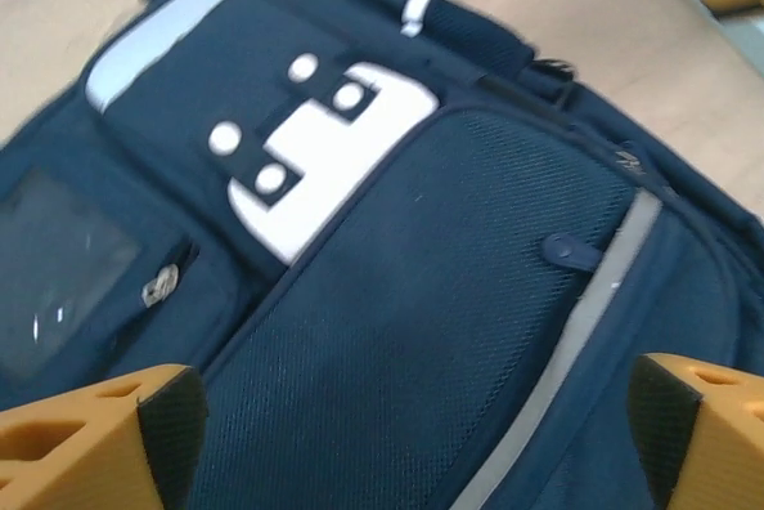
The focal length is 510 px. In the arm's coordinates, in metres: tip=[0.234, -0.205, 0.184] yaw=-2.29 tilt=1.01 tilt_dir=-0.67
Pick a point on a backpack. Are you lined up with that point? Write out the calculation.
Backpack: at (425, 278)
Where the gripper would land, going straight down: (441, 447)
Offset right in the image ≈ -0.004 m
Offset up in the image ≈ 0.063 m
Image right, in the arm's axes = (cos(yaw), sin(yaw)) = (cos(-2.29), sin(-2.29)) = (-0.659, -0.752)
Image up, in the arm's axes = (-sin(yaw), cos(yaw)) = (0.752, -0.659)
Move = offset right × image right + offset up × image up = -0.004 × (-0.659, -0.752) + 0.063 × (0.752, -0.659) = (0.050, -0.039) m
Goal = tip + move = (0.234, -0.205) + (0.050, -0.039) = (0.284, -0.244) m
Length of the move = √(0.050² + (-0.039)²) = 0.063 m
Lined up (within 0.02 m)? 0.063 ≥ 0.02, so no
